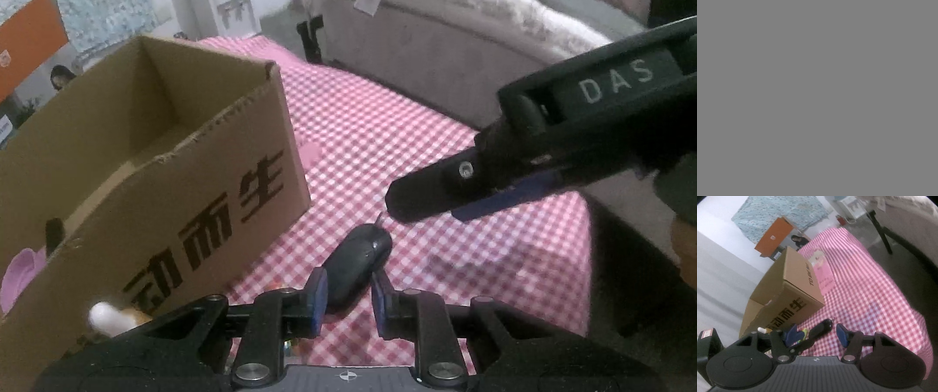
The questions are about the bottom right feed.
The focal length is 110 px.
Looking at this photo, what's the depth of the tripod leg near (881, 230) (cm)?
~53.6 cm.
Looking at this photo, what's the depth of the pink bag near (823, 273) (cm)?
~32.1 cm.
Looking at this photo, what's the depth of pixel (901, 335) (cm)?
~12.0 cm.
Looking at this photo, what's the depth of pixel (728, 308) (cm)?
~103.0 cm.
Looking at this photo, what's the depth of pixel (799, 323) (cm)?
~29.1 cm.
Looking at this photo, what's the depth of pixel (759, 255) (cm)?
~150.6 cm.
